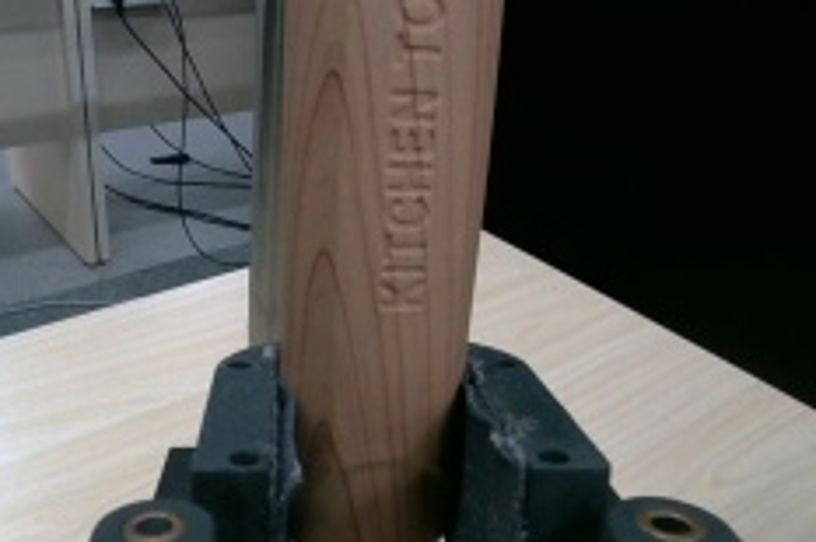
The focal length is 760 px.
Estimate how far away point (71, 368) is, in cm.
48.8
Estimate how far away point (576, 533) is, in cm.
7.9
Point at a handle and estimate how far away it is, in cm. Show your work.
Position in the image: (386, 250)
Edge pixels: (285, 244), (478, 249)
Size in pixels = √((478 − 285)² + (249 − 244)²) = 193 px
Real size ≈ 2.3 cm
Distance from the camera = focal length × real size ÷ size in pixels = 760 × 2.3 ÷ 193 = 9.1 cm
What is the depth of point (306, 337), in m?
0.093
